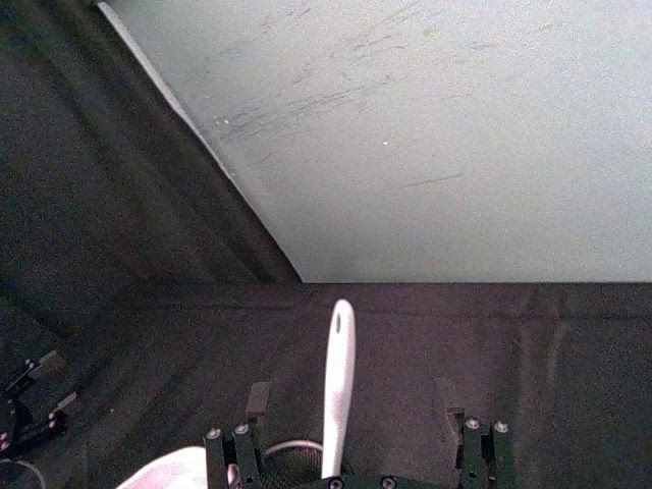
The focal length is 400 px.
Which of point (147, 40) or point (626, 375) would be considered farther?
point (147, 40)

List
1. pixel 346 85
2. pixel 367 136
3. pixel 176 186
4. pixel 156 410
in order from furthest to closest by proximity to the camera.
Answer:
pixel 176 186 → pixel 367 136 → pixel 346 85 → pixel 156 410

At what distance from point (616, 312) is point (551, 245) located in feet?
1.397

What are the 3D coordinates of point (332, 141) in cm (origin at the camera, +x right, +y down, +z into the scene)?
(1.4, -19.5, 74.8)

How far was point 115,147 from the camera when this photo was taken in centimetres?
84.0

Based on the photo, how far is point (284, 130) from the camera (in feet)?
2.575

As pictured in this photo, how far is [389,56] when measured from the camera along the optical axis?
1.953ft

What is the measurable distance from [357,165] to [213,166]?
34.6cm

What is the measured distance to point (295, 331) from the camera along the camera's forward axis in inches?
18.48

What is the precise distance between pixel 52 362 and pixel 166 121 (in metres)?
0.563

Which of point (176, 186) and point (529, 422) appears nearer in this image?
point (529, 422)

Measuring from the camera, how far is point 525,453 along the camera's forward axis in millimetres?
274

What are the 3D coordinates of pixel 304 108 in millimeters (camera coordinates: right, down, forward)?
(-38, -249, 727)

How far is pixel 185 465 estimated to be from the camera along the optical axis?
0.315 metres

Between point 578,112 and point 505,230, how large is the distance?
0.234 meters

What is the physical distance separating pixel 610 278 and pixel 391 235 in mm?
393

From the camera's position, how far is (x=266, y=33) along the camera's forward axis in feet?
2.159

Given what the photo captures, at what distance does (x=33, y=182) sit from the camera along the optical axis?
0.776 m

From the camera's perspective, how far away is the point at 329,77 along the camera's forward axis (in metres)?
0.663

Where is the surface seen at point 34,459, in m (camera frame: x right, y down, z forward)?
(-0.395, 0.291, 0.541)

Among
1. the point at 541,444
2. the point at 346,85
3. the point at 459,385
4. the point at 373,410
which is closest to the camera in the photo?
the point at 541,444

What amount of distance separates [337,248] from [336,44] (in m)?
0.467
